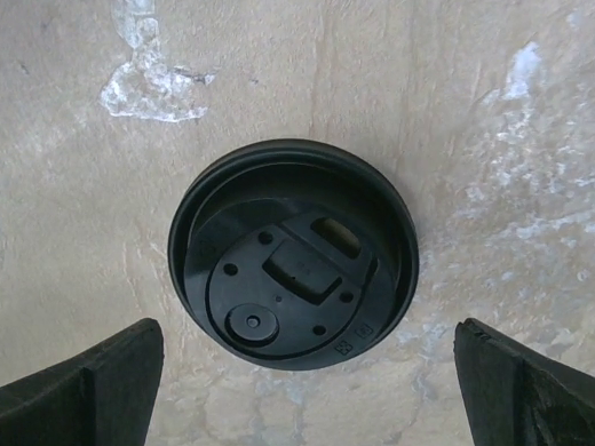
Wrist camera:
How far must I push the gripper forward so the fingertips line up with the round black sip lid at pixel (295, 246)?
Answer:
27 millimeters
